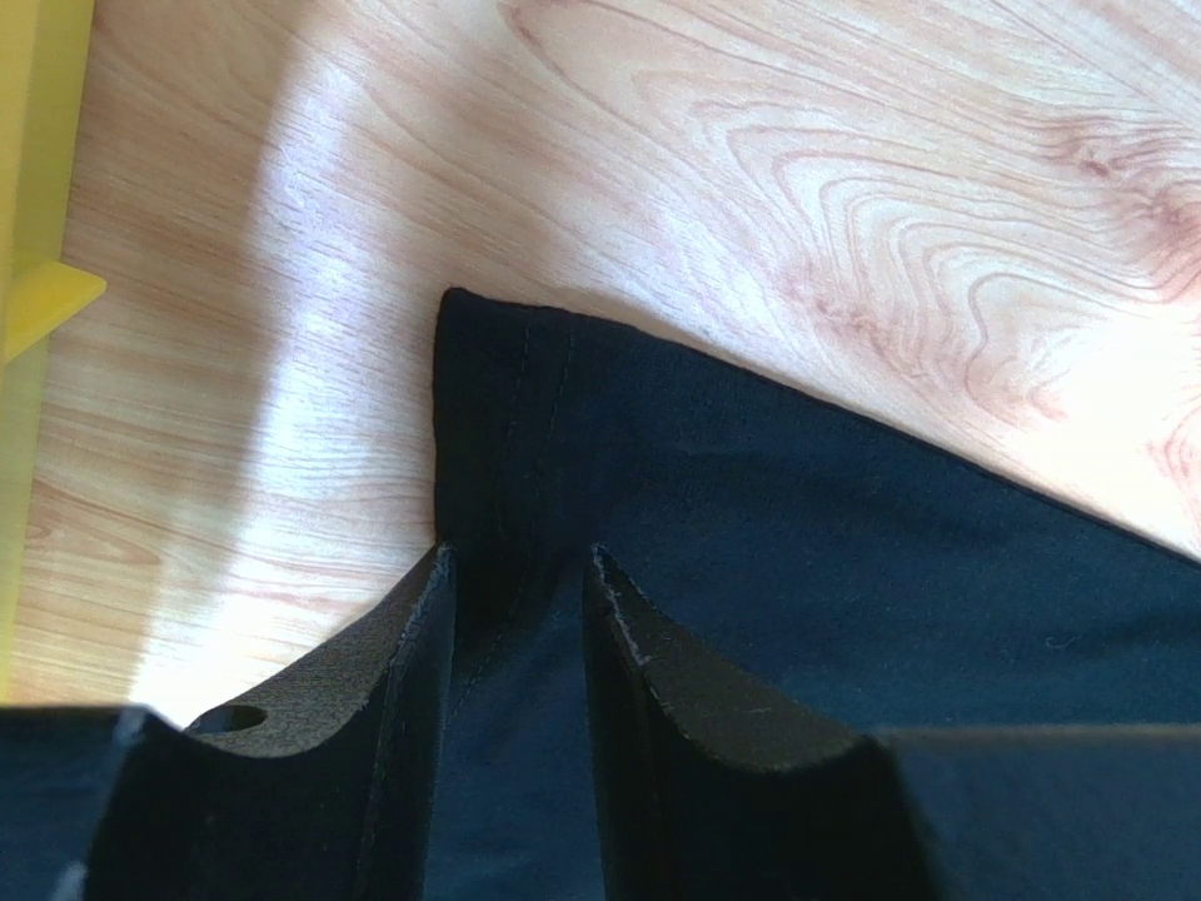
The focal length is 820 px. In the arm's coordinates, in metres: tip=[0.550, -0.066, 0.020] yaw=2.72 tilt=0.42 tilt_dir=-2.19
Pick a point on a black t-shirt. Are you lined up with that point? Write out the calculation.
Black t-shirt: pixel (838, 544)
Going straight down, the gripper lands at: (515, 547)
Offset right in the image ≈ 0.064 m
Offset up in the image ≈ -0.003 m
Image right, in the arm's axes = (cos(yaw), sin(yaw)) = (cos(2.72), sin(2.72)) = (-0.912, 0.409)
Image up, in the arm's axes = (-sin(yaw), cos(yaw)) = (-0.409, -0.912)
Move = offset right · image right + offset up · image up = 0.064 · (-0.912, 0.409) + (-0.003) · (-0.409, -0.912) = (-0.057, 0.029) m
New position = tip + move = (0.550, -0.066) + (-0.057, 0.029) = (0.493, -0.037) m
Length of the move = √((-0.057)² + 0.029²) = 0.064 m
Lined up (within 0.02 m)? 0.064 ≥ 0.02, so no
